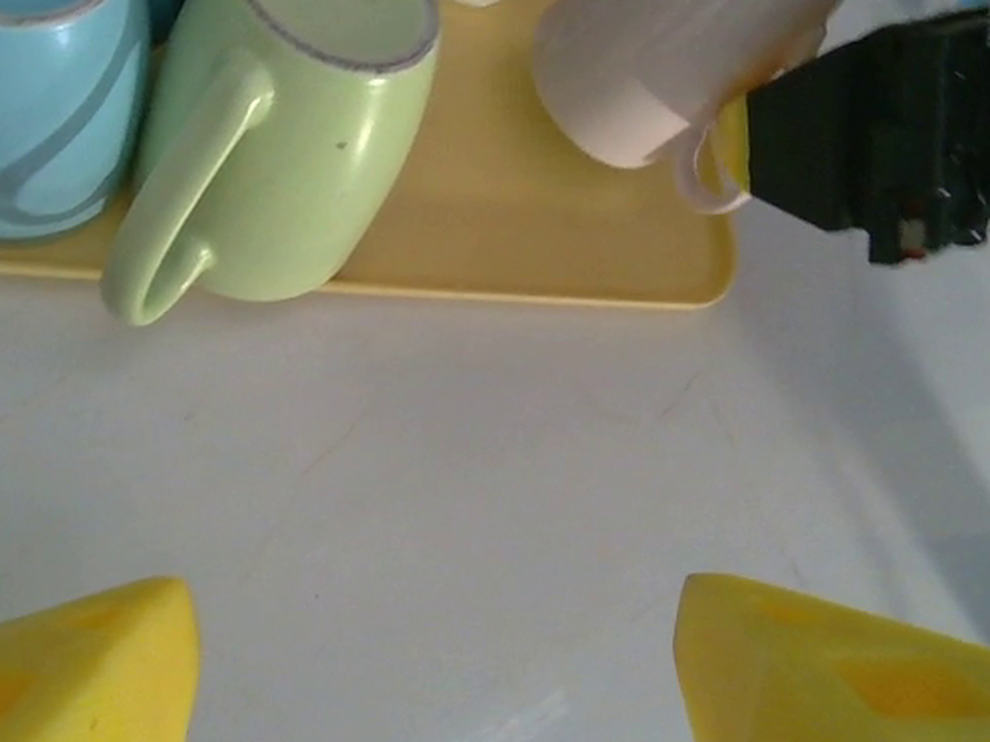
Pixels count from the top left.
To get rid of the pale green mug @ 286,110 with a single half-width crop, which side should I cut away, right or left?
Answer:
left
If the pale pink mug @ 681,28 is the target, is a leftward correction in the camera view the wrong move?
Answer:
yes
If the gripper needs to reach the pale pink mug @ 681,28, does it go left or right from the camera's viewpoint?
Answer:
right
